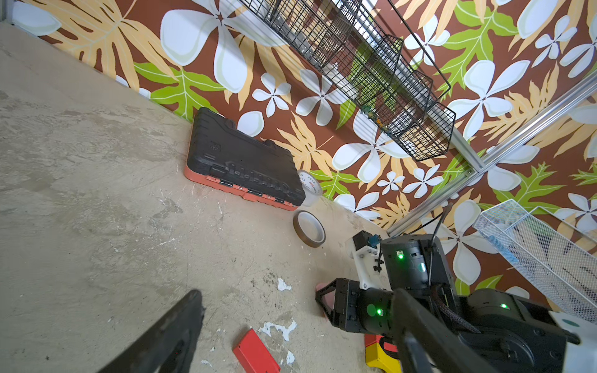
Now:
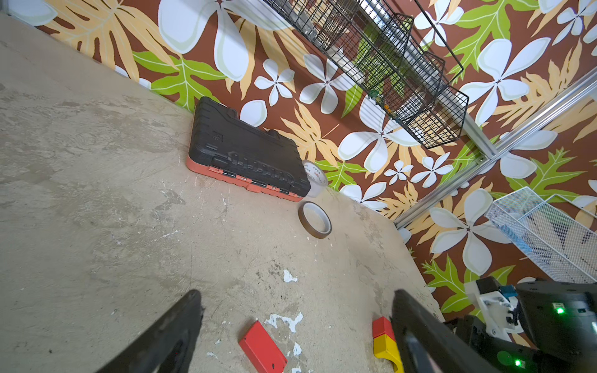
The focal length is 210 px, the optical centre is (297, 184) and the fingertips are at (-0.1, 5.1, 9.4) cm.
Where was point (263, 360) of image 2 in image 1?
[256, 368]
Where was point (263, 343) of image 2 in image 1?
[257, 350]
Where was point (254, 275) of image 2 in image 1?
[249, 283]
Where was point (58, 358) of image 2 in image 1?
[55, 364]
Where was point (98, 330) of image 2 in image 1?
[94, 337]
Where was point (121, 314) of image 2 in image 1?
[118, 322]
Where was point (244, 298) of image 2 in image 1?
[239, 306]
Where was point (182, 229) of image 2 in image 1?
[179, 237]
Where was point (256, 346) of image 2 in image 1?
[250, 353]
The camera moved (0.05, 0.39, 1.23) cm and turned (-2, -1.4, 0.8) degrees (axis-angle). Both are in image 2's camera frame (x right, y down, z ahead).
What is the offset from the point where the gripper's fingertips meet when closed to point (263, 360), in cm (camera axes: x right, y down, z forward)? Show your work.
Match in image 1: (256, 368)
Lens distortion: small
Corrected for the turn = (256, 368) rotated by (2, 1.4, -0.8) degrees = (265, 355)
Shift in y = 355 - 360 = -5 px, too small to triangulate
Depth by eye ≈ 24.7 cm
Right of the camera ≈ -4.0 cm
Down from the camera ≈ 19.5 cm
Offset = (right, down, depth) - fingertips = (-4.0, 19.5, 24.7) - (-0.1, 5.1, 9.4) = (-3.9, 14.4, 15.3) cm
Between the fingers? no
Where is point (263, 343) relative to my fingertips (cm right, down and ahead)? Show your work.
Match in image 1: (257, 350)
Lens distortion: small
Corrected for the turn = (257, 350) rotated by (2, 1.4, -0.8) degrees = (265, 338)
Shift in y = 338 - 343 = -5 px, too small to triangulate
Depth by eye ≈ 26.0 cm
Right of the camera ≈ -4.2 cm
Down from the camera ≈ 18.4 cm
Offset = (right, down, depth) - fingertips = (-4.2, 18.4, 26.0) - (-0.1, 5.1, 9.4) = (-4.1, 13.3, 16.6) cm
Between the fingers? no
